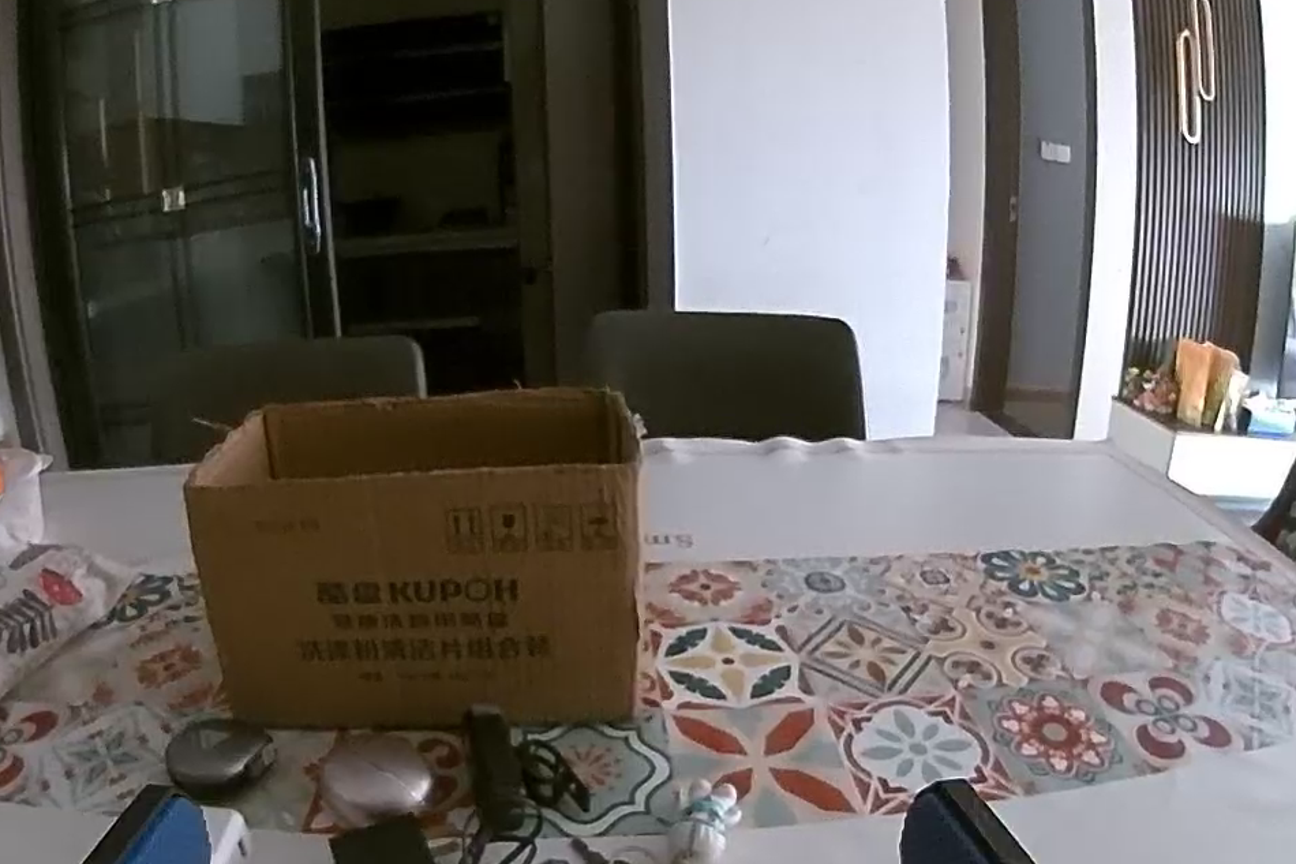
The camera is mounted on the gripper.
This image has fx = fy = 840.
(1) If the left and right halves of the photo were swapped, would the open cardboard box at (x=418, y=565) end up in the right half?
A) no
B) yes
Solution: B
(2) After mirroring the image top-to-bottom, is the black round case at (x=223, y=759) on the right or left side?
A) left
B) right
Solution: A
